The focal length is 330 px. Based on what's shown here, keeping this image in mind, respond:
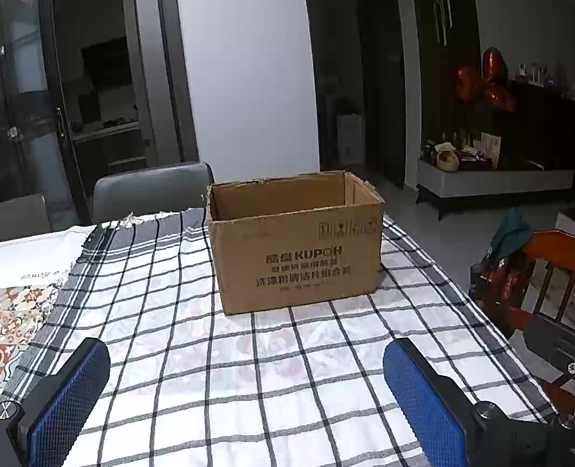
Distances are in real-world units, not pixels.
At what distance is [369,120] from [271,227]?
11.053 ft

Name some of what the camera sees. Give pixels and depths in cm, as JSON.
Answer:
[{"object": "checked cloth", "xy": [251, 392], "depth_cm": 33.3}, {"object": "open cardboard box", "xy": [296, 246], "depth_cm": 41.0}]

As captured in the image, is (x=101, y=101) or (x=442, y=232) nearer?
(x=442, y=232)

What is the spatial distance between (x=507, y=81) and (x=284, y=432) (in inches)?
125.02

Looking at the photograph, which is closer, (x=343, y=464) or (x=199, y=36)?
(x=343, y=464)

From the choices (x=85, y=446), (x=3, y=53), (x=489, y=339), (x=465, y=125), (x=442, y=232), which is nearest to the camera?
(x=85, y=446)

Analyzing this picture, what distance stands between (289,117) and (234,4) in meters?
0.611

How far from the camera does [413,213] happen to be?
2492 millimetres

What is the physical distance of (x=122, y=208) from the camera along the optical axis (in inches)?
32.94

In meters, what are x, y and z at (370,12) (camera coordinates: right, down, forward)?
(0.903, -2.200, 2.732)

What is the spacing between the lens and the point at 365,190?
49.6 cm

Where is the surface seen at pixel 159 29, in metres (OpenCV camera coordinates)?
(-0.587, -1.005, 1.315)

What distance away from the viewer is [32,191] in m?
1.470

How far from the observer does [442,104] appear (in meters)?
2.357

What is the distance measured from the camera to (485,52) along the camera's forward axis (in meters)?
2.189

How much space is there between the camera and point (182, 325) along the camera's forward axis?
0.436 m

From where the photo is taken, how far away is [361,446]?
0.265 meters

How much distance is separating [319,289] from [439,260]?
65.91 inches
